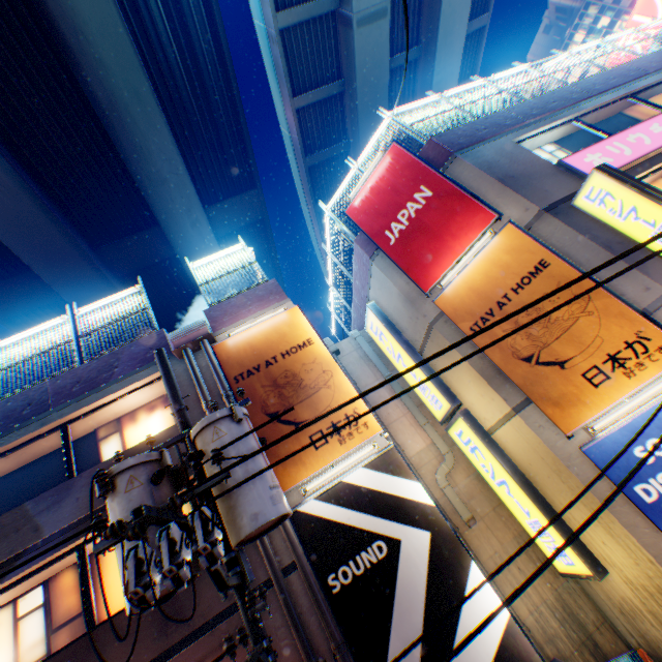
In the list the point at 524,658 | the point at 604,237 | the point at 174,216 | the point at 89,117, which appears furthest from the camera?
the point at 174,216

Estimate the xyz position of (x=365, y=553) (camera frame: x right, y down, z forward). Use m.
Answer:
(0.66, 4.26, 6.32)

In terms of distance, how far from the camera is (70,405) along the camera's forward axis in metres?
8.46

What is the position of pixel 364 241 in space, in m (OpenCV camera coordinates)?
(1.13, -3.00, 11.09)

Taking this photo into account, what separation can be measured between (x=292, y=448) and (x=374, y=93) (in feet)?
66.2

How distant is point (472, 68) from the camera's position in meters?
23.4

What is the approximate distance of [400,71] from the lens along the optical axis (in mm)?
20531

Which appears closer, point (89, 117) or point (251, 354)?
point (251, 354)

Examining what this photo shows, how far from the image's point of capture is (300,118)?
19.5 metres

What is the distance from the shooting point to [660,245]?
267 inches

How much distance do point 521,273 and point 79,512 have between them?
11247 mm

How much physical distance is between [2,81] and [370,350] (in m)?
18.4

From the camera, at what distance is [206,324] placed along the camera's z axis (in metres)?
9.16

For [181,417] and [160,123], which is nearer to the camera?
[181,417]

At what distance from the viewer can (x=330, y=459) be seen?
23.9 ft

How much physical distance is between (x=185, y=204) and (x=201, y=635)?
760 inches

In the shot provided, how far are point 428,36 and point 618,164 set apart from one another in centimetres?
1646

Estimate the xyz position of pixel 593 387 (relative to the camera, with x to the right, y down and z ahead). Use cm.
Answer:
(542, 117, 684)

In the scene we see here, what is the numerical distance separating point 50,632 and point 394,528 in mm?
7412

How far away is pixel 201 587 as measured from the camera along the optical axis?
20.7 feet

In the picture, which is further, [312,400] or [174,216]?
[174,216]

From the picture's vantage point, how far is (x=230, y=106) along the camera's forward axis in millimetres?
18375

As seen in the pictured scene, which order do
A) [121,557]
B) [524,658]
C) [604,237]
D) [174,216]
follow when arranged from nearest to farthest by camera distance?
[121,557] < [524,658] < [604,237] < [174,216]
